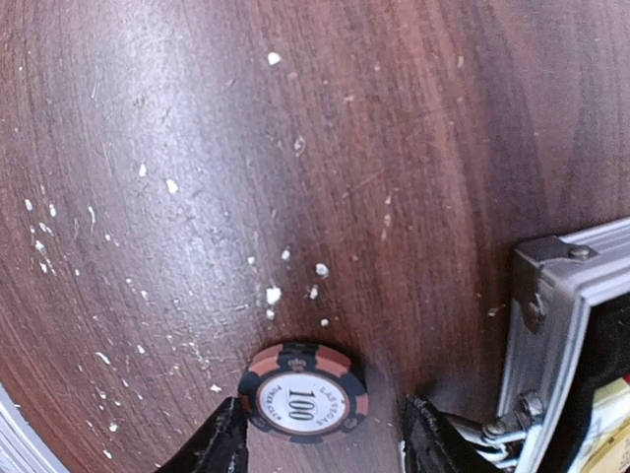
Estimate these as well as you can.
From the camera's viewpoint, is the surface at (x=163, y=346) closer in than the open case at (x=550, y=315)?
no
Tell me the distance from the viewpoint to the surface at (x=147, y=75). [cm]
~7.3 cm
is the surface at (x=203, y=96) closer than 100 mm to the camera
yes
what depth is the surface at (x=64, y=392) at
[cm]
~11.2 cm
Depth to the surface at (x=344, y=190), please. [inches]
~3.2 in
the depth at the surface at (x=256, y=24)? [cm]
~6.9 cm
